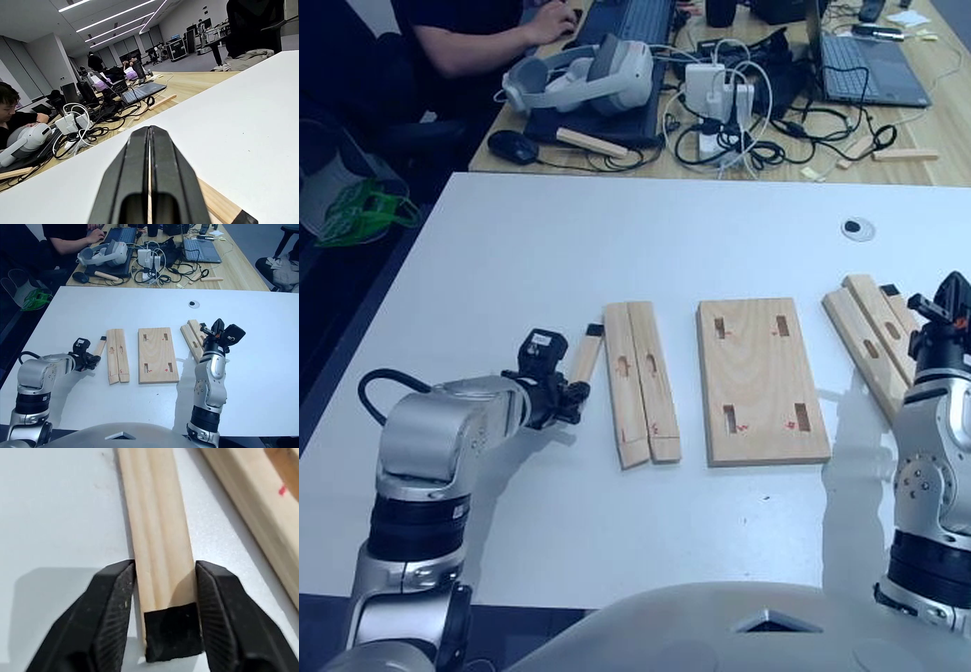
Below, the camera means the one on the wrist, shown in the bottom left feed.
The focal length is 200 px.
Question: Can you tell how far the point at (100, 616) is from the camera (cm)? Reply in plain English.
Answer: The camera is separated from the point at (100, 616) by 6.2 centimetres.

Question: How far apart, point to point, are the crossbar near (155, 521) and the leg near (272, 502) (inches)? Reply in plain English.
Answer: The 3D distance between the crossbar near (155, 521) and the leg near (272, 502) comes to 2.5 inches.

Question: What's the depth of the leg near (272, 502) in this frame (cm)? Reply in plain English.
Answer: From the viewpoint of this photo, the leg near (272, 502) is 10.0 centimetres away.

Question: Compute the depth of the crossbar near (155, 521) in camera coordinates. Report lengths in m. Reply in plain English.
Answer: The crossbar near (155, 521) appears at a camera distance of 0.102 metres.

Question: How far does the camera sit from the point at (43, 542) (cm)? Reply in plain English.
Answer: The depth of the point at (43, 542) is 11.1 centimetres.

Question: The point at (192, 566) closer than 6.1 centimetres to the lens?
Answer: No.

